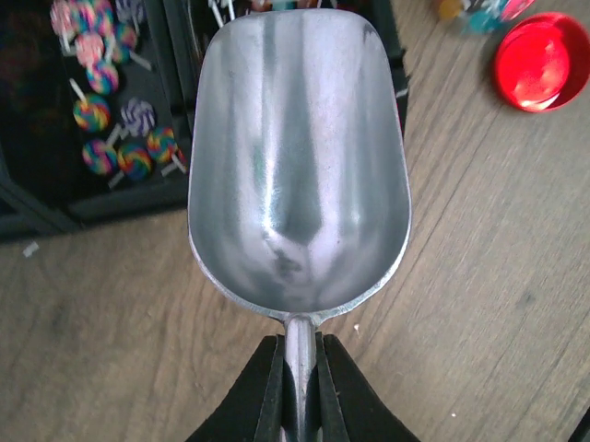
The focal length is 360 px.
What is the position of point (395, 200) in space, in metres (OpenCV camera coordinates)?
(0.024, -0.006, 0.091)

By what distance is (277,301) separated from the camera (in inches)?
3.38

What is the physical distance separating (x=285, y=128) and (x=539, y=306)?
10.83 inches

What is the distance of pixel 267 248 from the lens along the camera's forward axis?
9.6 centimetres

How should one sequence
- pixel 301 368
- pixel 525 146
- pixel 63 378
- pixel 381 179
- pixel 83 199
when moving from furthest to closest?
pixel 63 378 > pixel 525 146 > pixel 83 199 > pixel 381 179 > pixel 301 368

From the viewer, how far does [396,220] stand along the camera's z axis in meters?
0.089

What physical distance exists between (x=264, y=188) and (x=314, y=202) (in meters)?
0.015

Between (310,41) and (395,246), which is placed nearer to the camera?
(395,246)

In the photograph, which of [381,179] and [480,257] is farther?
[480,257]

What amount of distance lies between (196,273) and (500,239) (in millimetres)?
239

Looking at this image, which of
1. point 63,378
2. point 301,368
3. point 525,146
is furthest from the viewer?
point 63,378

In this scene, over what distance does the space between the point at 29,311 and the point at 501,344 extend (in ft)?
1.282

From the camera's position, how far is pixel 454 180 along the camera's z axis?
0.272 metres

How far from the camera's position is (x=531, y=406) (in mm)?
288

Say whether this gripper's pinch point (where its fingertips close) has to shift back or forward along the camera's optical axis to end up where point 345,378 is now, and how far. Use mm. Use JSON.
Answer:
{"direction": "back", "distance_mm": 27}

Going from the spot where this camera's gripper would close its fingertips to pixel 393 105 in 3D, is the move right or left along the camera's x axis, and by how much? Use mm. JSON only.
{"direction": "right", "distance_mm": 26}

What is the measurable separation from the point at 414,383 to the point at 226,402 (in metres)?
0.272

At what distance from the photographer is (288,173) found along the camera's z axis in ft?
0.335

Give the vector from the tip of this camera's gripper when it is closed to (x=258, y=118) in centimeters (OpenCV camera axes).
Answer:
(-1.2, -6.6, 1.1)

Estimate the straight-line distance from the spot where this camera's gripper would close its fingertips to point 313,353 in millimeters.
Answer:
19

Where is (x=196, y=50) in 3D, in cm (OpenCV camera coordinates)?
(-5.7, -9.7, 19.9)

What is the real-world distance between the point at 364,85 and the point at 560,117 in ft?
0.779

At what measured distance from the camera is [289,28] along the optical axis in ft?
0.370

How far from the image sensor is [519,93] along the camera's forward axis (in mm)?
258

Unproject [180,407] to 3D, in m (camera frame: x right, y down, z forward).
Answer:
(-0.101, 0.156, 0.305)

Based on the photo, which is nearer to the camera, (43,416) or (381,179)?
(381,179)

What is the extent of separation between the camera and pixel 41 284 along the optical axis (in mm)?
300
